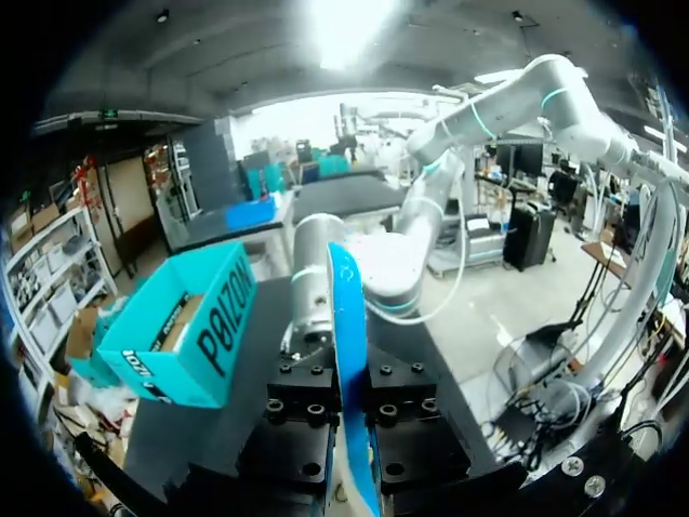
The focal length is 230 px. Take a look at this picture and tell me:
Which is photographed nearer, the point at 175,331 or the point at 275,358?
the point at 275,358

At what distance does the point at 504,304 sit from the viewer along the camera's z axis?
138.3 cm

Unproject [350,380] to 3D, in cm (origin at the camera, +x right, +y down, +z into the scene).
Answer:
(0.3, 5.5, 9.3)

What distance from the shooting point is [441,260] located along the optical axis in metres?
1.887

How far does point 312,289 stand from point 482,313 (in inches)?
59.18

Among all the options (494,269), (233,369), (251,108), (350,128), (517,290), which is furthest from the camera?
(251,108)

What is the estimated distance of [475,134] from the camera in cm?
38.6

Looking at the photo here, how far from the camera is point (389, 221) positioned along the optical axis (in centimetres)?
137.2

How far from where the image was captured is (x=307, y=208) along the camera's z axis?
1382mm

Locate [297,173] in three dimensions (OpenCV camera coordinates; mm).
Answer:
(-1233, -2237, 5654)

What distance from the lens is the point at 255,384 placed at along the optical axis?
0.358 m

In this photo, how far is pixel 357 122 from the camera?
1229 millimetres

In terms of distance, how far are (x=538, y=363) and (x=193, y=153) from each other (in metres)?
2.400

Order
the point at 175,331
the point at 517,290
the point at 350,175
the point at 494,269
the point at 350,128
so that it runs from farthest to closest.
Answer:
the point at 350,175
the point at 494,269
the point at 517,290
the point at 350,128
the point at 175,331

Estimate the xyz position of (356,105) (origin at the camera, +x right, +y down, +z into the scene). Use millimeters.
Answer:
(59, -890, 1111)

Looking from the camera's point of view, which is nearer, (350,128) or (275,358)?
(275,358)

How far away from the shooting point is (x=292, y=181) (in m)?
5.710

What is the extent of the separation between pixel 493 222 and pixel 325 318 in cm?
208.0

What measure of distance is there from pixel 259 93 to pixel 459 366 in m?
6.329

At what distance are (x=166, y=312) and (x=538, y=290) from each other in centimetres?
235.7

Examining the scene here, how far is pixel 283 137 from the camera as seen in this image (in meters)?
5.138

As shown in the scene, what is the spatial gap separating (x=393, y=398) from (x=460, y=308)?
161.2cm

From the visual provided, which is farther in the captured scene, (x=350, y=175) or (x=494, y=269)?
(x=350, y=175)
